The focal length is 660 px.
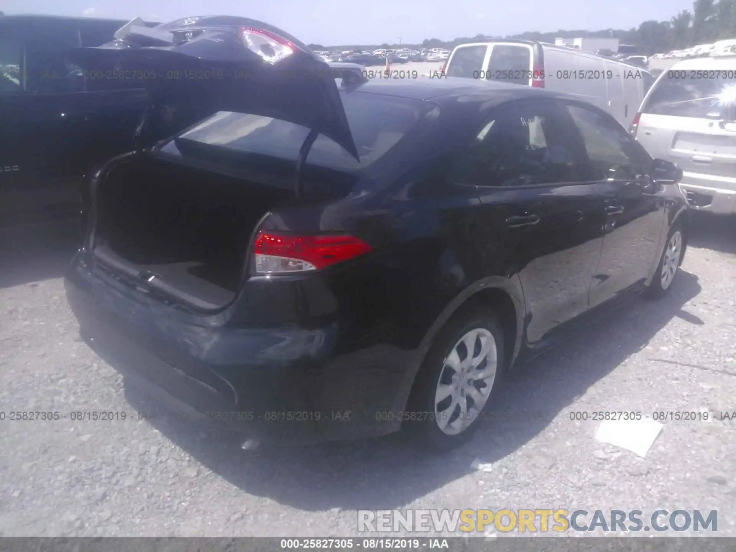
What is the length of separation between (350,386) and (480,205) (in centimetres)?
104

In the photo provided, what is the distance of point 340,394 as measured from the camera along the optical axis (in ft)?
8.27

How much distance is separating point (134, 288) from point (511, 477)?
1.90 m

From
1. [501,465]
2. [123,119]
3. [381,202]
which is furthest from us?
[123,119]

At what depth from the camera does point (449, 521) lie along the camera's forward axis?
2750mm

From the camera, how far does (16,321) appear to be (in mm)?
4320

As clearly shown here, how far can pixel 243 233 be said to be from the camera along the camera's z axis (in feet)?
9.93

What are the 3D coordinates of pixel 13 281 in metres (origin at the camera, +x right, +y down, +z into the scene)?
(-2.67, 0.04, 4.97)

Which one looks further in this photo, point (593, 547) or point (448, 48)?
point (448, 48)

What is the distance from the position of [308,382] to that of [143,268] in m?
1.07

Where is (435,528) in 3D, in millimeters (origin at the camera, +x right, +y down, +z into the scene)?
(278, 1039, 2711)

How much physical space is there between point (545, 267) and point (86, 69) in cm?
234

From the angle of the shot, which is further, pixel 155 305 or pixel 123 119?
pixel 123 119

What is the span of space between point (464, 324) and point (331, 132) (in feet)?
3.37

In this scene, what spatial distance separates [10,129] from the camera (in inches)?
189

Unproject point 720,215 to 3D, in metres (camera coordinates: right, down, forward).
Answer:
(3.38, -0.58, 6.32)

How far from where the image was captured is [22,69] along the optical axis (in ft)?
16.5

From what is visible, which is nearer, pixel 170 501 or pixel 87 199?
pixel 170 501

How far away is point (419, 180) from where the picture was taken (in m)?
2.75

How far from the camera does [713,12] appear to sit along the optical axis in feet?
180

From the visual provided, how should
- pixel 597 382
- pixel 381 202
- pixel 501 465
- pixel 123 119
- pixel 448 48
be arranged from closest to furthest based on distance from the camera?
pixel 381 202 → pixel 501 465 → pixel 597 382 → pixel 123 119 → pixel 448 48

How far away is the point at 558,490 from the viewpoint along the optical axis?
2967mm

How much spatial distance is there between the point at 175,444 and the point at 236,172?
4.34 feet
